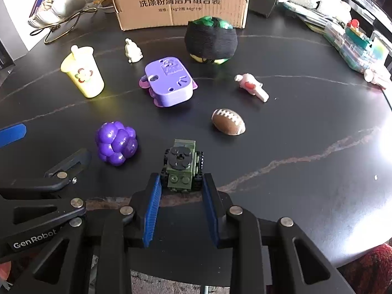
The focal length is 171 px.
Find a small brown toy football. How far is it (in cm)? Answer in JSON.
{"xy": [228, 121], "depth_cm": 13.8}
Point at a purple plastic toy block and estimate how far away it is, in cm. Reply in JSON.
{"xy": [170, 82], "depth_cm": 15.3}
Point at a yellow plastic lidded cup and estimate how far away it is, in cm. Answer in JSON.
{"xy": [82, 73], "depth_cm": 15.8}
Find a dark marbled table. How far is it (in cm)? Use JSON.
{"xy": [311, 145], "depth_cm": 13.5}
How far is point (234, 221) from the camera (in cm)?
6.7
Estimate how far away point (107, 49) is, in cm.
25.3
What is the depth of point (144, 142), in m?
0.15
